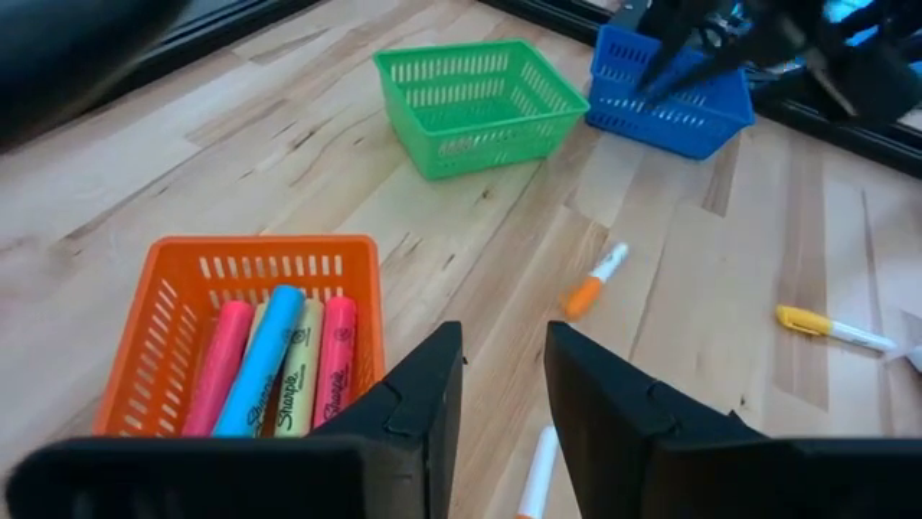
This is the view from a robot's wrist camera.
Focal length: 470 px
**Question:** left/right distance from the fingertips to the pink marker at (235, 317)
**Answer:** Left 137 mm.

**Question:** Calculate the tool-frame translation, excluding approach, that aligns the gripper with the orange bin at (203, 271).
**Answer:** Left 152 mm, down 34 mm.

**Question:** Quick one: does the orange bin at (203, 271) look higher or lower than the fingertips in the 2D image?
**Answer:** Higher.

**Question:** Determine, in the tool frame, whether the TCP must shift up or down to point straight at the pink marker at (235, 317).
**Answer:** Down.

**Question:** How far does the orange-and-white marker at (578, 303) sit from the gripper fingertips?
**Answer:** About 221 mm.

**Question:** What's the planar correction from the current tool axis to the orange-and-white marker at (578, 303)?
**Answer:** Right 67 mm, down 79 mm.

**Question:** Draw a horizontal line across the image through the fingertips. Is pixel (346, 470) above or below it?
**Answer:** Below.

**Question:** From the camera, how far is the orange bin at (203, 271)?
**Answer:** About 251 mm.

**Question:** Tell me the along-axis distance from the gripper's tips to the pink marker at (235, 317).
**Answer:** About 134 mm.

